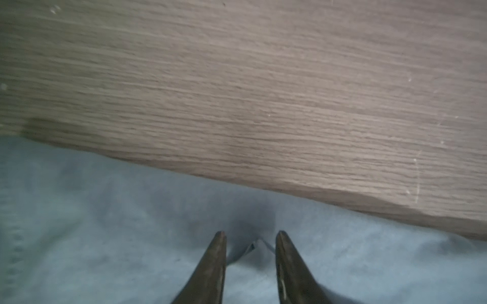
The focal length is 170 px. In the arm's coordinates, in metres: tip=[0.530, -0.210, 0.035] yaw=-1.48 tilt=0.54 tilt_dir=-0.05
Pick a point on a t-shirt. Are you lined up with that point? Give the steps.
T-shirt: pixel (105, 236)
Going straight down, the gripper lands at: (245, 235)
Offset right in the picture ≈ -0.080 m
Offset up in the picture ≈ 0.003 m
Picture right, in the arm's axes = (cos(yaw), sin(yaw)) = (cos(-1.48), sin(-1.48)) = (0.091, -0.996)
Picture up, in the arm's axes = (-sin(yaw), cos(yaw)) = (0.996, 0.091)
Move = offset right × picture right + offset up × picture up = -0.080 × (0.091, -0.996) + 0.003 × (0.996, 0.091) = (-0.004, 0.080) m
New position = tip + move = (0.530, -0.210) + (-0.004, 0.080) = (0.526, -0.130) m
Length of the move = √((-0.004)² + 0.080²) = 0.080 m
Lined up (within 0.02 m)? 0.080 ≥ 0.02, so no
